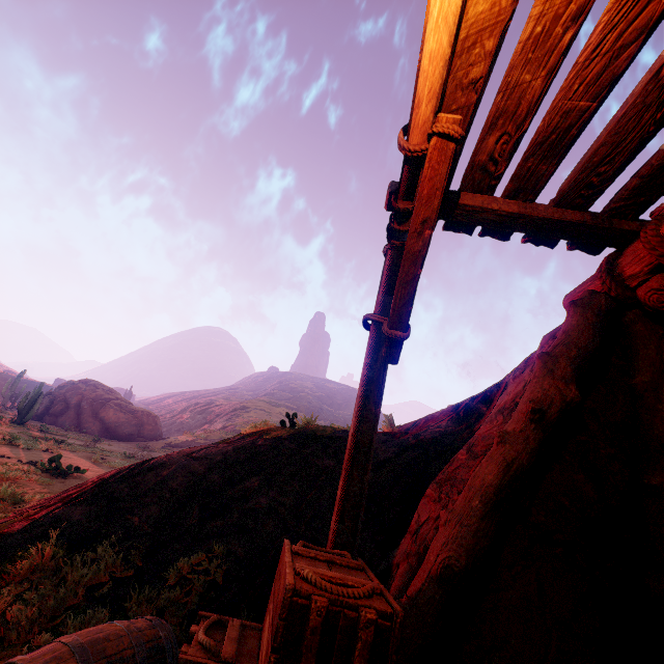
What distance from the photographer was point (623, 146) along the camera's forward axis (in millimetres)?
2570

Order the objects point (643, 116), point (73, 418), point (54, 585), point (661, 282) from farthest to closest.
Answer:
point (73, 418) > point (54, 585) > point (661, 282) > point (643, 116)

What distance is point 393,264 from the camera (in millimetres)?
3627

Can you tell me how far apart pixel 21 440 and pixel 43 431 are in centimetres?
775

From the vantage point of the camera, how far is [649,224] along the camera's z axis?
2.87 m

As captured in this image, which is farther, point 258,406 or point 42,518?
point 258,406

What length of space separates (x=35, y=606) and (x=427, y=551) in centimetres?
377

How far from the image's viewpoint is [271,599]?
2436 millimetres

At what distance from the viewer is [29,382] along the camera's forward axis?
203 feet

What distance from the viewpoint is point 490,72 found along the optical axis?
237 centimetres

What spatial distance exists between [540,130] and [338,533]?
146 inches

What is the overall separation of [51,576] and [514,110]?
6.41 m

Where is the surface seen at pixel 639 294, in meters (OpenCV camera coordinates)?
(2.84, -0.35, 3.07)

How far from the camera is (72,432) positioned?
26922 mm

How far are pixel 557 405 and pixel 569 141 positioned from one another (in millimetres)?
2181

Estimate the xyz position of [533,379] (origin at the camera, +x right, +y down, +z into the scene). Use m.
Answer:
(1.96, 0.46, 3.23)

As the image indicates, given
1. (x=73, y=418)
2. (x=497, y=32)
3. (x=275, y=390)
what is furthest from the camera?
(x=275, y=390)

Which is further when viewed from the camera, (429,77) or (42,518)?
(42,518)

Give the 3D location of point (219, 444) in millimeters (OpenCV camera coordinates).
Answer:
(-2175, 2175, 6414)

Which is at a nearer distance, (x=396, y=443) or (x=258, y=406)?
(x=396, y=443)

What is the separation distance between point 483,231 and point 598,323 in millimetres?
1458

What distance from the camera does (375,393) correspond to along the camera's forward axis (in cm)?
321

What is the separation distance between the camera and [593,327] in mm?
3277
